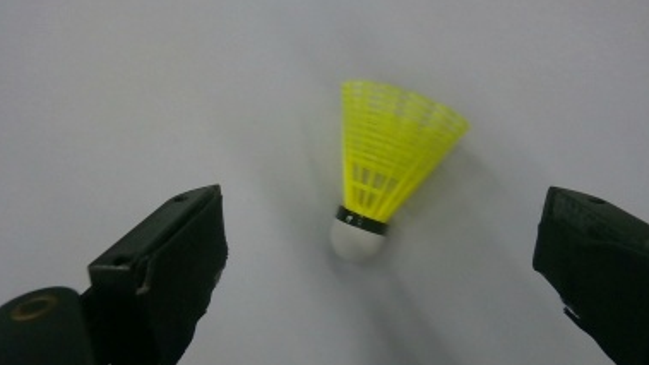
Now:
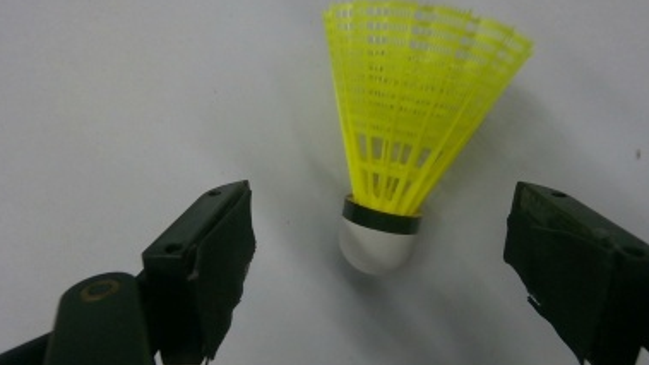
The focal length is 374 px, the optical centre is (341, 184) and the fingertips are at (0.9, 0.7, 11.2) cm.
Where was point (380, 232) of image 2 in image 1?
[361, 230]
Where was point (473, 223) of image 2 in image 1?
[427, 238]
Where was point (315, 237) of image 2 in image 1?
[311, 231]
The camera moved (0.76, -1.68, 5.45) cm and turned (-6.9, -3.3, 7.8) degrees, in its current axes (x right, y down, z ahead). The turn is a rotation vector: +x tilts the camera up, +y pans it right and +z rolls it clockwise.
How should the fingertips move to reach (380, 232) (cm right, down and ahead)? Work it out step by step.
In image 1: (361, 230)
Lens distortion: small
With the camera's turn undone = (361, 230) rotated by (6.9, 3.3, -7.8) degrees = (385, 180)
Shift in y = 180 - 232 = -52 px
Pixels from centre = 180 - 184 = -4 px
Depth = (focal length · move down - pixels from centre · move ahead) / shift = (374 · (-1.68) - (-4) · 5.45) / (-52) = (-628.32 - (-21.8)) / (-52) = -606.52 / (-52) = 11.7 cm
Right of the camera = (x - centre x) · depth / focal length = (380 - 341) · 11.7 / 374 = 1.2 cm
Down from the camera = (y - centre y) · depth / focal length = (232 - 184) · 11.7 / 374 = 1.5 cm
From the fingertips = (right, down, depth) - fingertips = (1.2, 1.5, 11.7) - (0.9, 0.7, 11.2) = (0.3, 0.8, 0.5) cm
Would closing now pinch that exact spot? yes
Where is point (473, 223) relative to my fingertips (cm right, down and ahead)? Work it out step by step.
In image 1: (427, 238)
Lens distortion: small
With the camera's turn undone = (427, 238) rotated by (6.9, 3.3, -7.8) degrees = (453, 180)
Shift in y = 180 - 223 = -43 px
Pixels from centre = 180 - 184 = -4 px
Depth = (focal length · move down - pixels from centre · move ahead) / shift = (374 · (-1.68) - (-4) · 5.45) / (-43) = (-628.32 - (-21.8)) / (-43) = -606.52 / (-43) = 14.1 cm
Right of the camera = (x - centre x) · depth / focal length = (473 - 341) · 14.1 / 374 = 5.0 cm
Down from the camera = (y - centre y) · depth / focal length = (223 - 184) · 14.1 / 374 = 1.5 cm
From the fingertips = (right, down, depth) - fingertips = (5.0, 1.5, 14.1) - (0.9, 0.7, 11.2) = (4.1, 0.8, 2.9) cm
Would closing now pinch that exact spot? no
